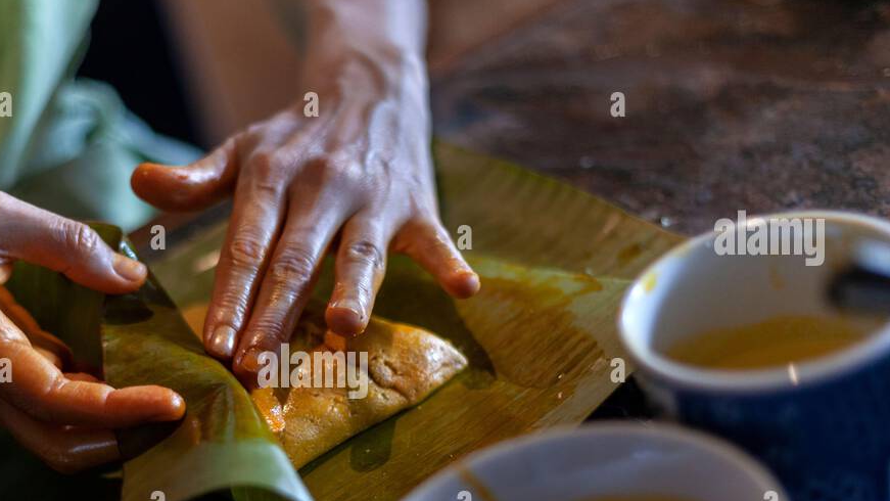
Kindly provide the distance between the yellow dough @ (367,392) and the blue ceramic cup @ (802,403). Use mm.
About 228 millimeters.
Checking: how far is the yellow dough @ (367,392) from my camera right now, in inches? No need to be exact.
26 inches, roughly.
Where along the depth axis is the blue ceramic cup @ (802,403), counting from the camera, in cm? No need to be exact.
46 centimeters or so.
